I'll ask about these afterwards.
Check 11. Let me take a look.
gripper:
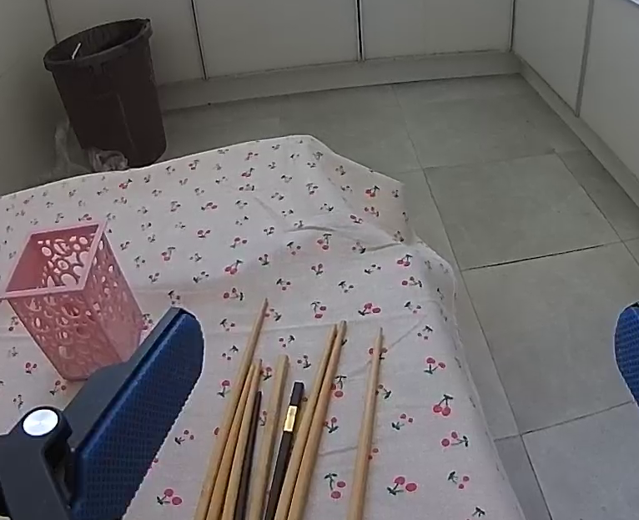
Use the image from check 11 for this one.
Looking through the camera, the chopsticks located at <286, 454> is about 32 centimetres away.
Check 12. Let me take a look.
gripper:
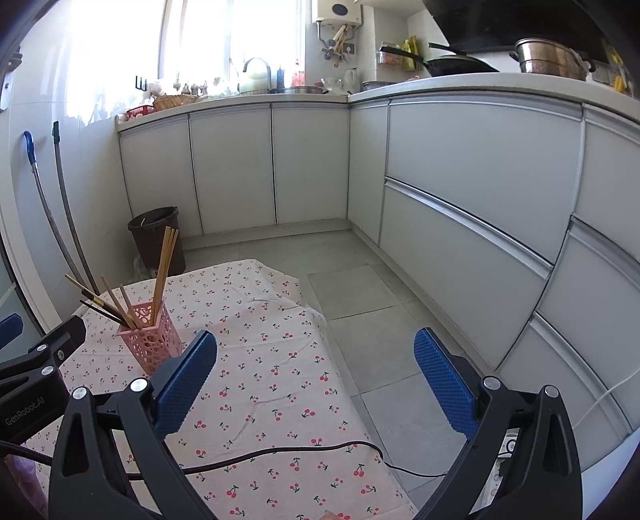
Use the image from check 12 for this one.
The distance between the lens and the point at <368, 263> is 113 centimetres.
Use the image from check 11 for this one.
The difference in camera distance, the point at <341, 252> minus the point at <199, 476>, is 14 centimetres.
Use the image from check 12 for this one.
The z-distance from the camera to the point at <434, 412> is 49 centimetres.
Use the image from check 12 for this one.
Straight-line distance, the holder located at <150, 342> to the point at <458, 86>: 83 centimetres.
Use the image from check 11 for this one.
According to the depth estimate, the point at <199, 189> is 55 centimetres from the camera.
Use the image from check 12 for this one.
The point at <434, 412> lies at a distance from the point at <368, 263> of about 75 centimetres.
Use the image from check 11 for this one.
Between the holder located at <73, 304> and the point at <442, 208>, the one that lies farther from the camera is the point at <442, 208>.
